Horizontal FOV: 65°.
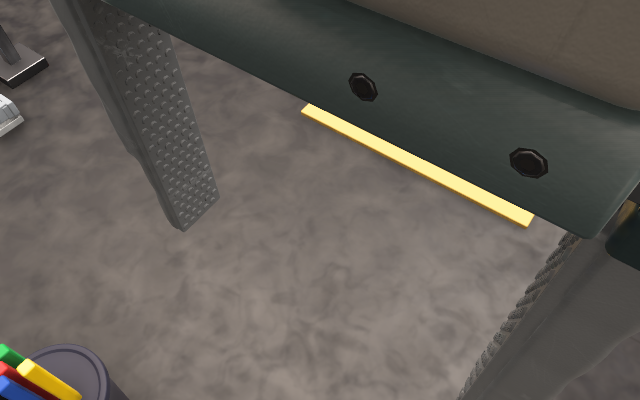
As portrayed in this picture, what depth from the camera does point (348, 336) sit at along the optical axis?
1.806 feet

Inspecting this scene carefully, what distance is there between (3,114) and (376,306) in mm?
589

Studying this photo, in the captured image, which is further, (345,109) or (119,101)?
(119,101)

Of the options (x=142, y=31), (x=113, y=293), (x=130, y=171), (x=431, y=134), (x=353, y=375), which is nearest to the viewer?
(x=431, y=134)

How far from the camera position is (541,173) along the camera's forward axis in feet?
0.20

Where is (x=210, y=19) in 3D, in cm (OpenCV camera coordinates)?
(-1.8, -2.9, 8.1)

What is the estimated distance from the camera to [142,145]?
177mm

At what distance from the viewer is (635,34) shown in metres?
0.04

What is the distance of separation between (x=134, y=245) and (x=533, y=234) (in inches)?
19.34

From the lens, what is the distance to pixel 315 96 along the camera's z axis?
7.8 centimetres

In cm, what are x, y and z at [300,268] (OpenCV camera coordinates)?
(-2.3, 8.1, 60.0)

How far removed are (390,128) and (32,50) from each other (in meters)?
0.92

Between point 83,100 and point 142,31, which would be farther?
point 83,100

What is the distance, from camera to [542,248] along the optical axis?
1.999 feet

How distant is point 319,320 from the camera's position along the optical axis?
56.2 centimetres

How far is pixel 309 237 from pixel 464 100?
56.8cm

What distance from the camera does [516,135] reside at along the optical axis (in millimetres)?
60

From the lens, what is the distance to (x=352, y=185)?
26.42 inches

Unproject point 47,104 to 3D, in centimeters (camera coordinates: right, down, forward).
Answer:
(-41.7, -14.6, 77.4)

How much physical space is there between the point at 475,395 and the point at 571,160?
11.2 centimetres

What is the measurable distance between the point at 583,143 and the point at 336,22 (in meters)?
0.03

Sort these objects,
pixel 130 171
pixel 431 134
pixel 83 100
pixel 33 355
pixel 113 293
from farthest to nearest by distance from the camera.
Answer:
pixel 83 100
pixel 130 171
pixel 113 293
pixel 33 355
pixel 431 134

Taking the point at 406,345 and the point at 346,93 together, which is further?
the point at 406,345
